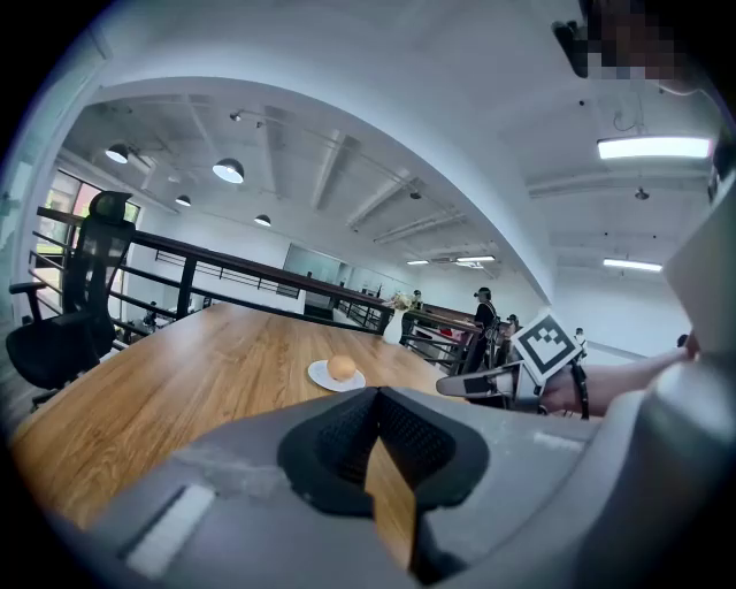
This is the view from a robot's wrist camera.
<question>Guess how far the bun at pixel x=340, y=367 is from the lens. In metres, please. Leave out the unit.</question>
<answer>0.40</answer>
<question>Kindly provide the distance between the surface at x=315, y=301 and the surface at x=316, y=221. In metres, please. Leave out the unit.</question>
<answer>2.83</answer>
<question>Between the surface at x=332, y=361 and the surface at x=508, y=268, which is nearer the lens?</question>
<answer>surface at x=332, y=361</answer>
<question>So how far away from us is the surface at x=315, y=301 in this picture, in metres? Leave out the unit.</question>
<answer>5.93</answer>
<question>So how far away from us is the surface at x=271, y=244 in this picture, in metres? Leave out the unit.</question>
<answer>5.24</answer>
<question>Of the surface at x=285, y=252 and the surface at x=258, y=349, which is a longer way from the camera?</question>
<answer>surface at x=285, y=252</answer>
